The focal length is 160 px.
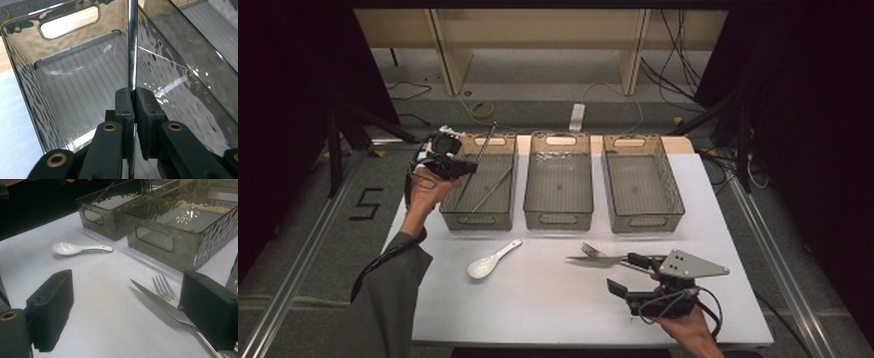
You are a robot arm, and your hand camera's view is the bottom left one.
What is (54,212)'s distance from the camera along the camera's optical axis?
3.455 ft

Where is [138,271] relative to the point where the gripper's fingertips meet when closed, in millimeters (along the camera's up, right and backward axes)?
(1, 31, -177)

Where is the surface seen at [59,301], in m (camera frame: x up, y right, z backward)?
(-0.015, -0.028, -0.074)

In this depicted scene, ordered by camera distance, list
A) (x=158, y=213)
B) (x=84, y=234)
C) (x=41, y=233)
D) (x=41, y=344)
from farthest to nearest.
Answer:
(x=41, y=233) → (x=84, y=234) → (x=158, y=213) → (x=41, y=344)

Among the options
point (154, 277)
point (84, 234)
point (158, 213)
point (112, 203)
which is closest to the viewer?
point (154, 277)

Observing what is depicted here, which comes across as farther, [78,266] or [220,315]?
[78,266]

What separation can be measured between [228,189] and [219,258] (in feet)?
0.69

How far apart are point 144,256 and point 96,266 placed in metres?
0.10

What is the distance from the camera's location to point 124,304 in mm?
239

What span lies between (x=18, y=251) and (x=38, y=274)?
0.468 feet

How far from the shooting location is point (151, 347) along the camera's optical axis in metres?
0.19

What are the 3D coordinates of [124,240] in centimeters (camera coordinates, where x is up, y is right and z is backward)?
(6.5, 1.3, -38.0)

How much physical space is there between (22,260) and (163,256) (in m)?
0.31

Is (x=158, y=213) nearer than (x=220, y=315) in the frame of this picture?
No

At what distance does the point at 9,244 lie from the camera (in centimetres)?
44.5

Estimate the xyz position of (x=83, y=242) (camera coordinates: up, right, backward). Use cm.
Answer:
(6.6, -8.8, -40.0)

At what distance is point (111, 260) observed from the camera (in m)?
0.33

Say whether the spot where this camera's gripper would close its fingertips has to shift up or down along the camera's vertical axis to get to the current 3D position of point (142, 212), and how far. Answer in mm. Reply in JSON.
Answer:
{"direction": "up", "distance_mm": 125}

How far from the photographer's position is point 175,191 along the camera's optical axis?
38.5 cm

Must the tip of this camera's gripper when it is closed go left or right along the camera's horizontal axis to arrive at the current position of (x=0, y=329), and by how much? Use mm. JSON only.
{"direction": "left", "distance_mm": 45}

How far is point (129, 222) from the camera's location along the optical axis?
1.017 ft

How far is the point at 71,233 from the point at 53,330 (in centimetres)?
41.0

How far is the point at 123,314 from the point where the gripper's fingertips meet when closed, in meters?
0.13

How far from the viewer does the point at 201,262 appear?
0.27 m

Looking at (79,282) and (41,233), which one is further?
(41,233)

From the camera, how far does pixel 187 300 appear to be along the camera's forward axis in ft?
0.32
